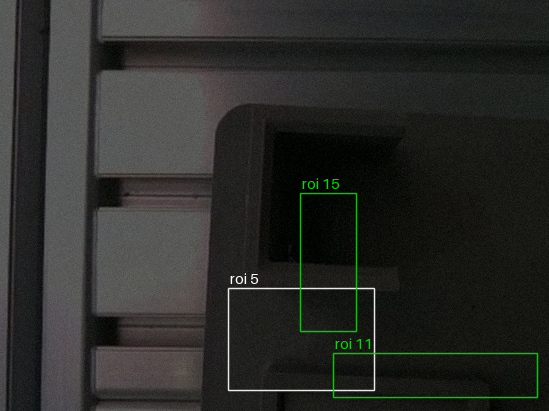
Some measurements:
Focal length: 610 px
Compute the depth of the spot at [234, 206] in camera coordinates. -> about 169 millimeters
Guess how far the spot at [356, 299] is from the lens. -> about 164 millimeters
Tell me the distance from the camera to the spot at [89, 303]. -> about 177 millimeters
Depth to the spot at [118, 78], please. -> about 180 millimeters
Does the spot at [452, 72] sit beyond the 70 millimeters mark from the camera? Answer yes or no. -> yes
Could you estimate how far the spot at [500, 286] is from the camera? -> about 161 millimeters
